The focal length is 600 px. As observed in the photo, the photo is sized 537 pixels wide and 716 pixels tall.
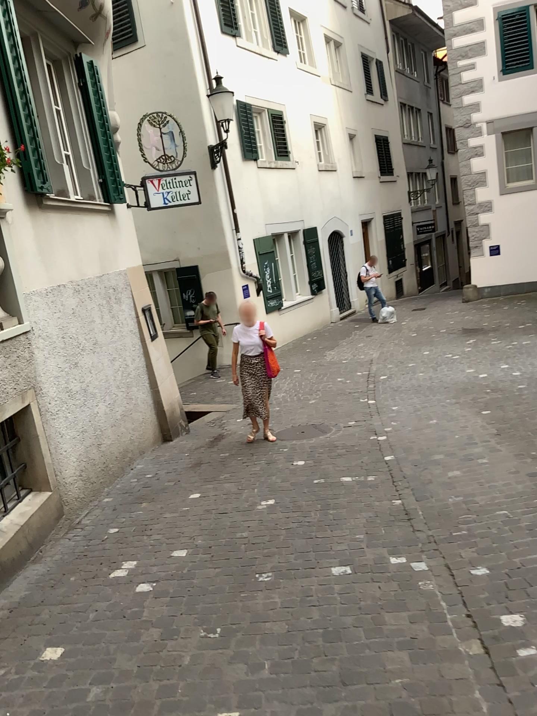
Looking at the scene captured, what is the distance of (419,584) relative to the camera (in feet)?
10.2

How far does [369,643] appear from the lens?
265cm

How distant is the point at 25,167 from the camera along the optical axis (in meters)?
4.53

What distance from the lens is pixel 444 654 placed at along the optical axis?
2.52 metres

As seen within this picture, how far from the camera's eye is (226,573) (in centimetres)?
348

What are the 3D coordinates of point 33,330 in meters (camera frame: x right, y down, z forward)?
(-1.77, -0.19, 4.49)

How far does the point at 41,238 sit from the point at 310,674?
151 inches

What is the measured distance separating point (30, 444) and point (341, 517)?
2.32 meters

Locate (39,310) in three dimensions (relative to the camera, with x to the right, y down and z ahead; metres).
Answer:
(-1.82, -0.36, 4.71)

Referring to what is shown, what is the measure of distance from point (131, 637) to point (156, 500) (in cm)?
212

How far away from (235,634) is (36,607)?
1235mm

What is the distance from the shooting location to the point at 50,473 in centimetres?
446

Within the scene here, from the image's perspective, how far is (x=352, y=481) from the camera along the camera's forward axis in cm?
489

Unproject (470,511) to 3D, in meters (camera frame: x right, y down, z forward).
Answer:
(1.32, 1.03, 3.94)

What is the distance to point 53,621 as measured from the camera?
10.3 feet

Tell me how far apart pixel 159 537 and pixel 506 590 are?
229 cm

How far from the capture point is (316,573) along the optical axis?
3.36 m
